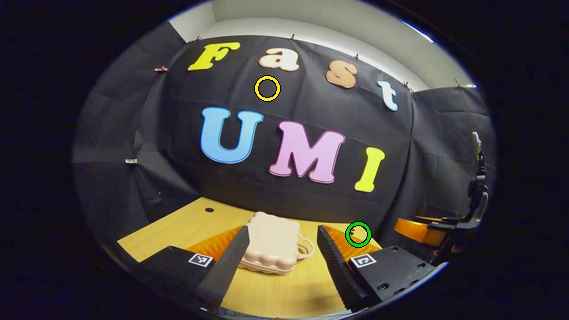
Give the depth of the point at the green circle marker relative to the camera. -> About 696 mm.
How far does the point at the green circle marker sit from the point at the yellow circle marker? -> About 1074 mm.
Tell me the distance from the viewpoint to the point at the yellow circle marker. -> About 652 mm.
